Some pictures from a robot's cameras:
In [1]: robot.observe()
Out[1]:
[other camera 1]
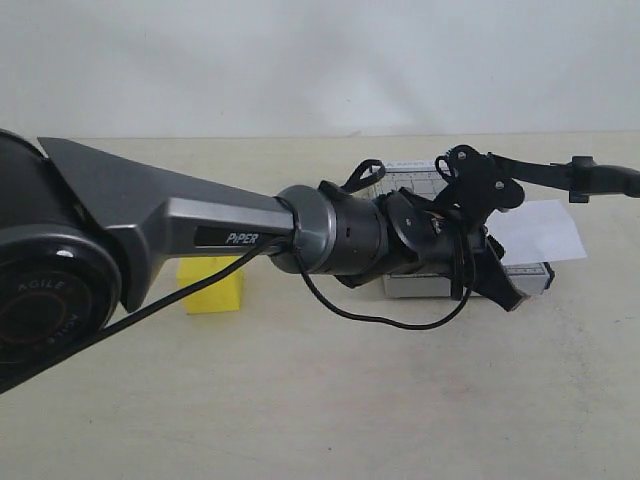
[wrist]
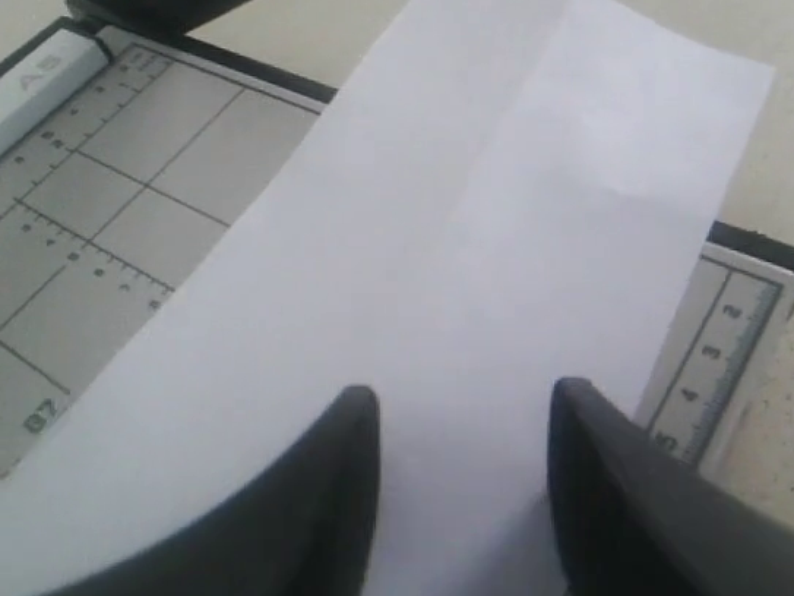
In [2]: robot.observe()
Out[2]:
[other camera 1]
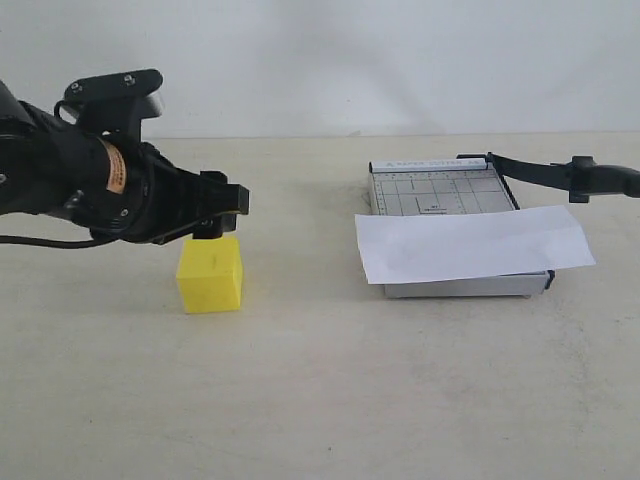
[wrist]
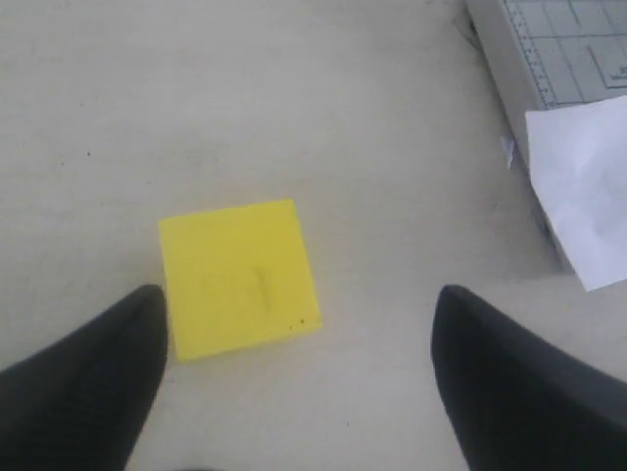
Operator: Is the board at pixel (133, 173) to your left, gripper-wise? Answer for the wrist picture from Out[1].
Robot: Yep
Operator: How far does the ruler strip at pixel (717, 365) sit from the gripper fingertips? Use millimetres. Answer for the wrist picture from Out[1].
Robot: 51
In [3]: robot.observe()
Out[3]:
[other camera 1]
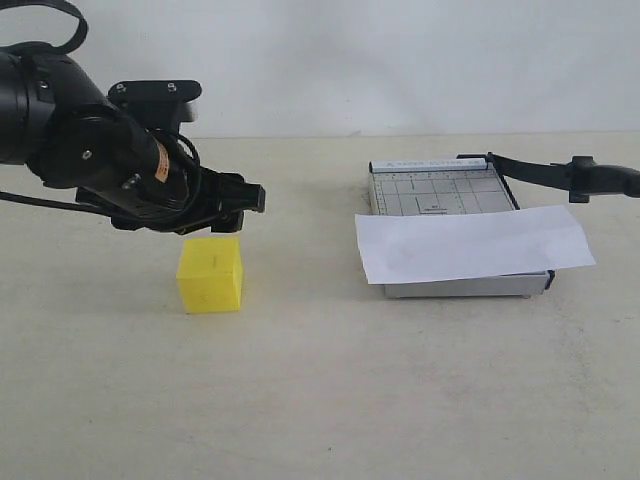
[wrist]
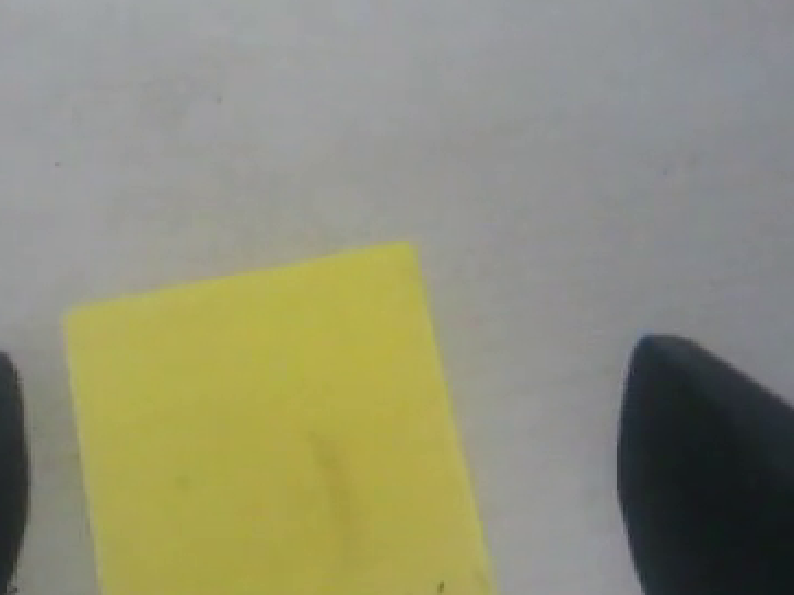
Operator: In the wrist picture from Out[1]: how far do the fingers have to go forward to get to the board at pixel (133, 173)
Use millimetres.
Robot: 90
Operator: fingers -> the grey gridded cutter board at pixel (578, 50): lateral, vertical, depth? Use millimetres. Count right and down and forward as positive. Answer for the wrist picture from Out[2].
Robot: (173, -60, 236)
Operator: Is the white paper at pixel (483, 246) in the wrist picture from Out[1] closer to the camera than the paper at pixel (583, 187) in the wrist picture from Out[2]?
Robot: Yep
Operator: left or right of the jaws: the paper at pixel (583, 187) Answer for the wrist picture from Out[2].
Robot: right
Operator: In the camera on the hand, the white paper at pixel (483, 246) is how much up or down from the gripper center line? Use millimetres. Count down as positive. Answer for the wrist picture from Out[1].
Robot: -22
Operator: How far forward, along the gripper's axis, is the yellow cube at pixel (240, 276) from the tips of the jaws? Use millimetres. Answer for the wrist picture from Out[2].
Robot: 79
